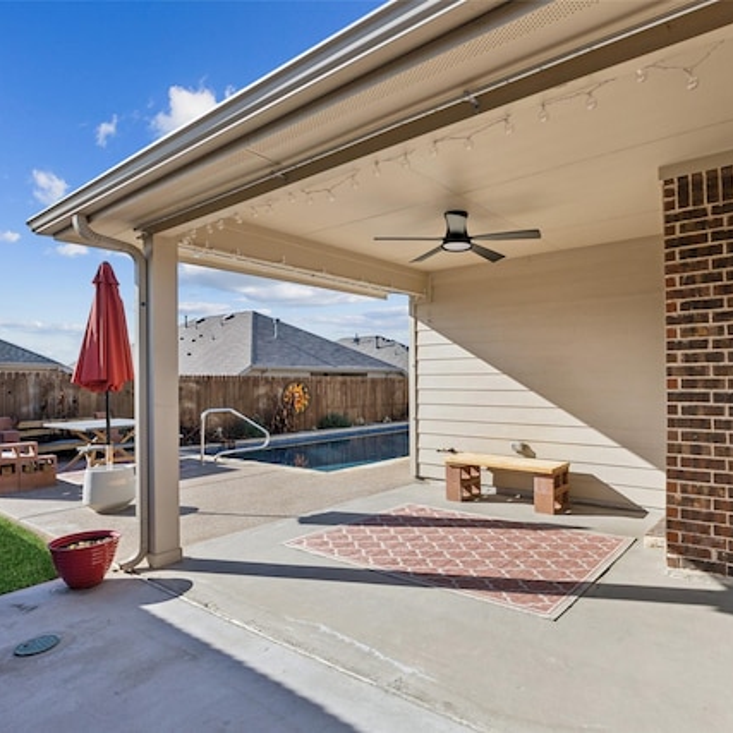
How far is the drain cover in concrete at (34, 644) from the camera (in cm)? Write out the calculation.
Opposite edges: (12, 653), (60, 638)
Physical span ≈ 29.1 cm
Span in the image = √((60 − 12)² + (653 − 638)²) = 50 px
Focal length ≈ 530 px
Depth = focal length × physical span / span in the image = 530 × 29.1 / 50 = 308.5 cm
